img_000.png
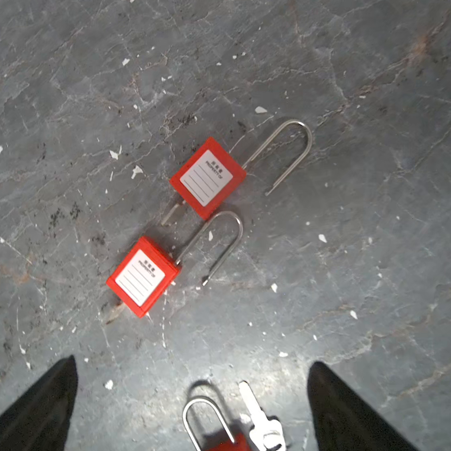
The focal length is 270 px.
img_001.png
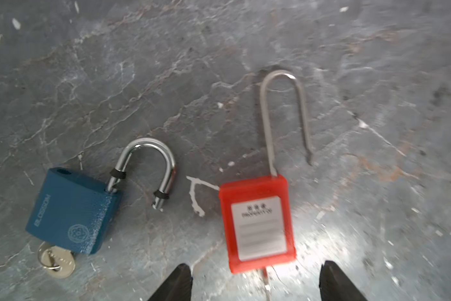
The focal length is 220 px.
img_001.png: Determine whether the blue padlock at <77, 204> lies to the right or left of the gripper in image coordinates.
left
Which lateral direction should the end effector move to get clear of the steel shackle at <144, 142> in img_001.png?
right
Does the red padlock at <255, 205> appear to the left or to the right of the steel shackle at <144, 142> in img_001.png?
right
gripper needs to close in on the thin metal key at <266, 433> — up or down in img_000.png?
down
